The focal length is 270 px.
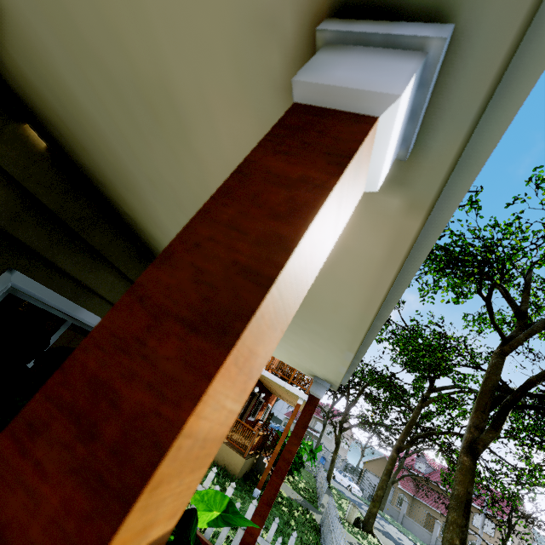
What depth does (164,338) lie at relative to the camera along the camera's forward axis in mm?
239

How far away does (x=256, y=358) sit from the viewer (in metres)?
0.29

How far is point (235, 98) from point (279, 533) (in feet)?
34.8

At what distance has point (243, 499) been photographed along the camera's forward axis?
8.59 metres

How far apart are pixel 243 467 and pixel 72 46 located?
1227 cm

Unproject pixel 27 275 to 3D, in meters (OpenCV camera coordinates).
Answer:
(-1.54, 0.02, 1.72)

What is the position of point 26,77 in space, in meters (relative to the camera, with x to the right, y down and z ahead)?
(-1.03, -0.82, 1.15)

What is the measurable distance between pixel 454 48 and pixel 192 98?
63 cm

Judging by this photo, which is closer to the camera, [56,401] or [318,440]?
[56,401]

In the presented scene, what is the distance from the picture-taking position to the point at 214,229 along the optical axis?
298 millimetres

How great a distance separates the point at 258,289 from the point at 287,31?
54cm

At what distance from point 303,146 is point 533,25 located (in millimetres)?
453

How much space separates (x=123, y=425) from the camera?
0.68 feet

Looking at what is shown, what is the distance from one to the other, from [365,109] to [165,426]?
1.41 ft

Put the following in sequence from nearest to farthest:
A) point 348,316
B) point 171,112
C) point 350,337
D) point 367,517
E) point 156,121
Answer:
point 171,112, point 156,121, point 348,316, point 350,337, point 367,517

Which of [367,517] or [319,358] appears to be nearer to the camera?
[319,358]

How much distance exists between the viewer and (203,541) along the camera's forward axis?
8.55 feet

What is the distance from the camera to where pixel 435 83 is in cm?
46

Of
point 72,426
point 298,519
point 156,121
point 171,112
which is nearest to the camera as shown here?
point 72,426

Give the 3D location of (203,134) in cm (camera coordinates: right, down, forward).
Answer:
(-22, -44, 87)

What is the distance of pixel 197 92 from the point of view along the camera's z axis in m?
0.74

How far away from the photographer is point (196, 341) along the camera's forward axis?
23 cm

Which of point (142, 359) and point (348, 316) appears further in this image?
point (348, 316)
